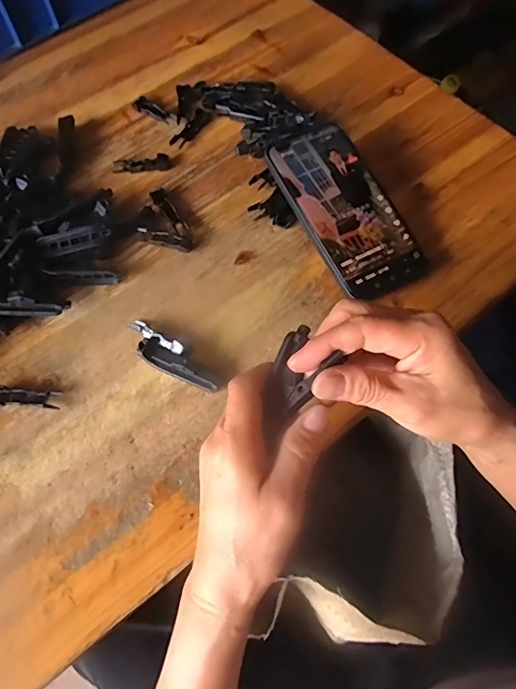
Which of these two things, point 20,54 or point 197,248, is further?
point 20,54

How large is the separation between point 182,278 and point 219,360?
0.083m

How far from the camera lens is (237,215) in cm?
42.7

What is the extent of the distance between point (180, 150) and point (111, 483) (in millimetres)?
325

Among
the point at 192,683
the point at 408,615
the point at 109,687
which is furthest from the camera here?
the point at 408,615

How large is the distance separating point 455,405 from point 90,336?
0.276 metres

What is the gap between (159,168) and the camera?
448mm

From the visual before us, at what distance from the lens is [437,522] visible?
44.1 cm

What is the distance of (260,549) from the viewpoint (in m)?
0.228

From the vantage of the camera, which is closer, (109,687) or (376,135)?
(109,687)

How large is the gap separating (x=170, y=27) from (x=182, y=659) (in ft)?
2.081

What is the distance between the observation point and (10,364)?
363 mm

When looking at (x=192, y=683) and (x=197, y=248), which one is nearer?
(x=192, y=683)

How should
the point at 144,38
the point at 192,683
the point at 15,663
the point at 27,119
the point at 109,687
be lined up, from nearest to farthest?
the point at 192,683, the point at 15,663, the point at 109,687, the point at 27,119, the point at 144,38

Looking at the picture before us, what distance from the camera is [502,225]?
41.8 cm

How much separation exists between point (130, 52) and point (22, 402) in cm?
43.2

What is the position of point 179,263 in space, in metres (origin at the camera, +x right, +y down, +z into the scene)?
(-0.069, -0.070, 0.401)

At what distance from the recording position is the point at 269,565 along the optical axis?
0.230 meters

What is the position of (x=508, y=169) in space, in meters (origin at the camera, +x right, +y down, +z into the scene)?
(0.237, -0.166, 0.445)

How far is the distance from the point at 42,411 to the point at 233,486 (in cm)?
18.9

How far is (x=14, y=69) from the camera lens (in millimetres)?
521

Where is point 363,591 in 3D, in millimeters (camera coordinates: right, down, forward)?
(103, 243, 455)

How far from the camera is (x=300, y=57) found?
1.738 ft
